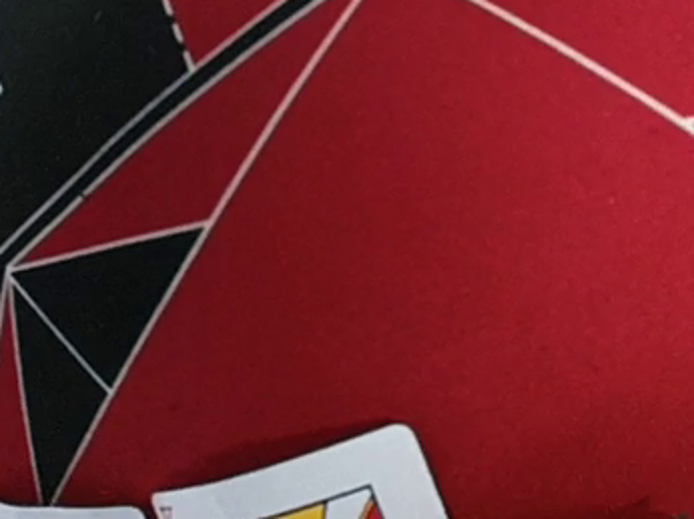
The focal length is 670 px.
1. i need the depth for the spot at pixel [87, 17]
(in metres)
0.141 m, roughly.
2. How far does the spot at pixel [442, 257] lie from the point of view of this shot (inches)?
Its depth is about 4.3 in.
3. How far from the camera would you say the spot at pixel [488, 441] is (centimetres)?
10.4 cm, roughly.
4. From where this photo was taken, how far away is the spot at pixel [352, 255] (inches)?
The spot at pixel [352, 255] sits about 4.5 in away.
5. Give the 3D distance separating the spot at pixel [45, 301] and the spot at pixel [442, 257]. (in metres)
About 0.091 m.
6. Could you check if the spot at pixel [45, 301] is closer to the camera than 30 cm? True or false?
True.
